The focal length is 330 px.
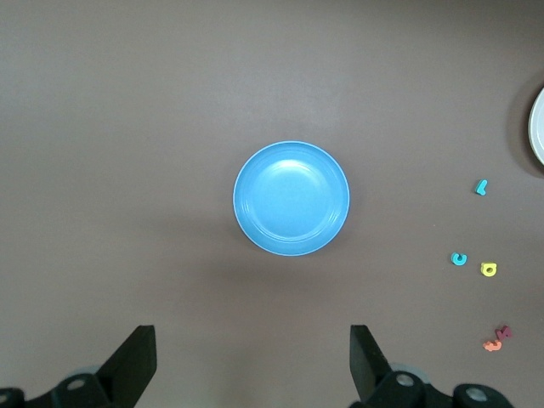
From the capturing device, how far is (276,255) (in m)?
0.601

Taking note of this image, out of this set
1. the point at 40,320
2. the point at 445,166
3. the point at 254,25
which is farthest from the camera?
the point at 40,320

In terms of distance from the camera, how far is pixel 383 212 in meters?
0.590

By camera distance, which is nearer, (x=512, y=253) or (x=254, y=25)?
(x=254, y=25)

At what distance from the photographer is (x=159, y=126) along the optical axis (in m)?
0.565

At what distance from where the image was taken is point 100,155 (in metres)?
0.573

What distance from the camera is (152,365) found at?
14.9cm

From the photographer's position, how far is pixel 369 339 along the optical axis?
132 millimetres

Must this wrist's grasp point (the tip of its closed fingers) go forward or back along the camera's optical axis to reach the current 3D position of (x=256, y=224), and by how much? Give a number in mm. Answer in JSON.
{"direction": "forward", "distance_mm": 416}

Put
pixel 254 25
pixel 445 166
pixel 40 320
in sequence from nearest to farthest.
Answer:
pixel 254 25 < pixel 445 166 < pixel 40 320

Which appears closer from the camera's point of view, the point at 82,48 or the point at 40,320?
the point at 82,48

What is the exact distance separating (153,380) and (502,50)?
868 mm

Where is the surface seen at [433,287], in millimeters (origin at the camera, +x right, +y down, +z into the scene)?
(297, 149, 611)

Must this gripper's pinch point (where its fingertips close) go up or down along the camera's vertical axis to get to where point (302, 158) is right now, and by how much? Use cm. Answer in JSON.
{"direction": "up", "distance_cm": 14.7}

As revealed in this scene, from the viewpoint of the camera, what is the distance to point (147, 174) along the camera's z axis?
57.8 cm

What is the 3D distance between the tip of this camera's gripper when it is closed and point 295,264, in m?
0.444

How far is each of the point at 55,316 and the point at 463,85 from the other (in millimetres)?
848

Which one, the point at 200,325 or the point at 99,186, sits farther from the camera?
the point at 200,325

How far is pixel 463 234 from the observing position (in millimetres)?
596

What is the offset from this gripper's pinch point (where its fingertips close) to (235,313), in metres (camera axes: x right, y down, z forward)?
(-0.064, 0.136, 0.453)

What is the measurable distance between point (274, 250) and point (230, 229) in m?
0.087

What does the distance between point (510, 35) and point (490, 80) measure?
76mm

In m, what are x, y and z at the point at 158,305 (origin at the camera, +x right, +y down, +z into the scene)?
(-0.218, 0.183, 0.615)

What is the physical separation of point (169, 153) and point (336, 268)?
36.2 cm

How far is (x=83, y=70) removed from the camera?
55.1cm

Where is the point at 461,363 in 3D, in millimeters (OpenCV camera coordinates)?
(363, 303, 636)

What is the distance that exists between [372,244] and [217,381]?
15.76 inches
